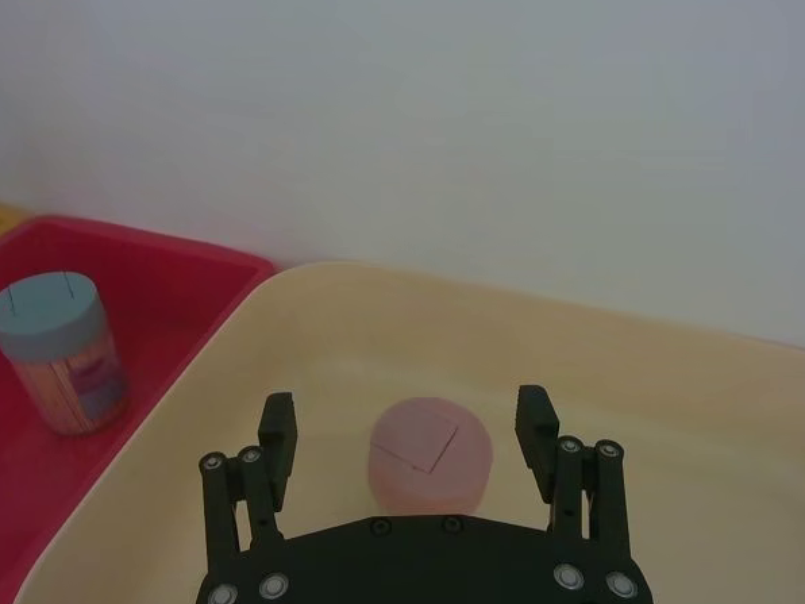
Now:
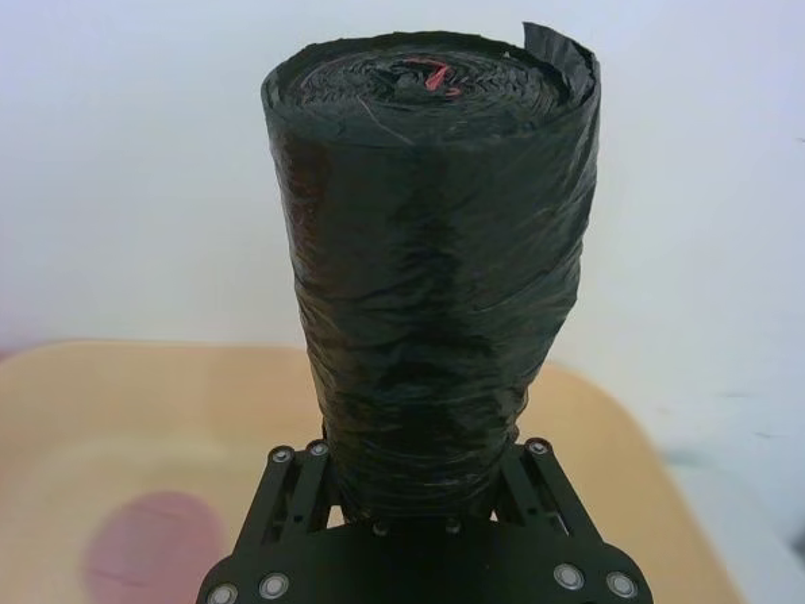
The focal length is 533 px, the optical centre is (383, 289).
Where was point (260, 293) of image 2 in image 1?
[538, 238]
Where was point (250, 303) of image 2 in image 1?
[526, 247]
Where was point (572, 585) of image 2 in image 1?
on the gripper
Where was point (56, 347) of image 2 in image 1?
[335, 269]
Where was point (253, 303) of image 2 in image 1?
[529, 247]
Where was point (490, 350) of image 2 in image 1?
out of view
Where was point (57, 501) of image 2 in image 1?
[316, 408]
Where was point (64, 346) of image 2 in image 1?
[342, 269]
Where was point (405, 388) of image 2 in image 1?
moved
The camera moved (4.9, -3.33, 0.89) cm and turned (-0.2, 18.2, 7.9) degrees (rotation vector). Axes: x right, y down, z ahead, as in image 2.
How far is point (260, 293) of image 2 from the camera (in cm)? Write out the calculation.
In image 1: (538, 238)
Lens distortion: small
Without the rotation = (538, 238) rotated by (0.2, -18.2, -7.9) degrees = (357, 229)
Disparity in x = 357 - 260 = 97 px
Pixels from centre = 357 - 383 = -26 px
Depth = (focal length · move right - pixels from centre · move ahead) / disparity = (533 · 4.9 - (-26) · 0.89) / 97 = (2611.7 - (-23.14)) / 97 = 2634.84 / 97 = 27.2 cm
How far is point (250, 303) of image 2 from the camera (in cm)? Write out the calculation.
In image 1: (526, 247)
Lens distortion: small
Without the rotation = (526, 247) rotated by (0.2, -18.2, -7.9) degrees = (347, 239)
Disparity in x = 347 - 250 = 97 px
Pixels from centre = 347 - 383 = -36 px
Depth = (focal length · move right - pixels from centre · move ahead) / disparity = (533 · 4.9 - (-36) · 0.89) / 97 = (2611.7 - (-32.04)) / 97 = 2643.74 / 97 = 27.3 cm
